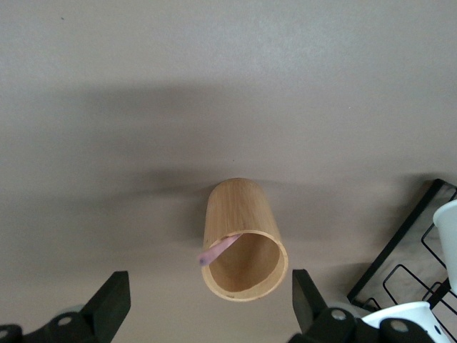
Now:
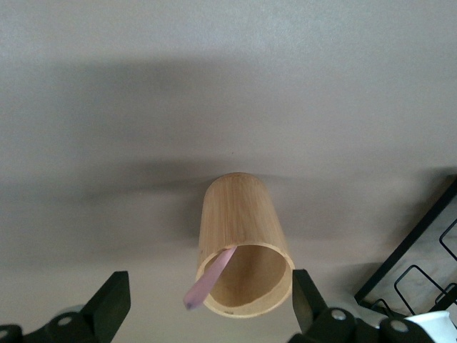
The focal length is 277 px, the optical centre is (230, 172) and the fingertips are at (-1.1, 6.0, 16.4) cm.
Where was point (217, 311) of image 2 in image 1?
[219, 295]
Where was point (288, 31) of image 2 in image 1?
[280, 56]
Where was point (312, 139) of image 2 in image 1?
[303, 149]
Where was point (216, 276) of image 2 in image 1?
[218, 262]
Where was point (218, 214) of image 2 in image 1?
[221, 210]
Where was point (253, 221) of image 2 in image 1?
[251, 214]
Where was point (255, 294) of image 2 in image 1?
[254, 281]
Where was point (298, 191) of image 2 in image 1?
[292, 195]
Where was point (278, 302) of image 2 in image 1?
[274, 286]
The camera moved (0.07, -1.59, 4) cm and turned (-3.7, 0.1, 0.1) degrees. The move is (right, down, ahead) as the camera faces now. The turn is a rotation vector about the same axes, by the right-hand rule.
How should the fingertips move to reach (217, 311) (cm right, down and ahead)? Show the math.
Same point in image 1: (219, 295)
Lens distortion: small
Corrected for the turn = (219, 295) rotated by (3.7, -0.1, -0.1) degrees = (219, 274)
Parallax in y = 274 - 311 = -37 px
Pixels from centre = 274 - 172 = 102 px
Depth = (focal length * move down - pixels from centre * move ahead) / parallax = (277 * (-1.59) - 102 * 4) / (-37) = (-440.43 - 408) / (-37) = -848.43 / (-37) = 22.9 cm
Right of the camera = (x - centre x) * depth / focal length = (217 - 230) * 22.9 / 277 = -1.1 cm
Down from the camera = (y - centre y) * depth / focal length = (311 - 172) * 22.9 / 277 = 11.5 cm
From the fingertips = (right, down, depth) - fingertips = (-1.1, 11.5, 22.9) - (-1.1, 6.0, 16.4) = (0.0, 5.5, 6.5) cm
Between the fingers? no
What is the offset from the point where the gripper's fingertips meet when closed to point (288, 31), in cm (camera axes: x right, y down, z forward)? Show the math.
Same point in image 1: (280, 56)
Lens distortion: small
Corrected for the turn = (280, 56) rotated by (3.7, -0.1, -0.1) degrees = (281, 34)
Parallax in x = 281 - 288 = -7 px, too small to triangulate
Depth ≈ 25.3 cm
Right of the camera ≈ 5.4 cm
Down from the camera ≈ -13.0 cm
From the fingertips = (right, down, depth) - fingertips = (5.4, -13.0, 25.3) - (-1.1, 6.0, 16.4) = (6.5, -19.0, 8.9) cm
Between the fingers? no
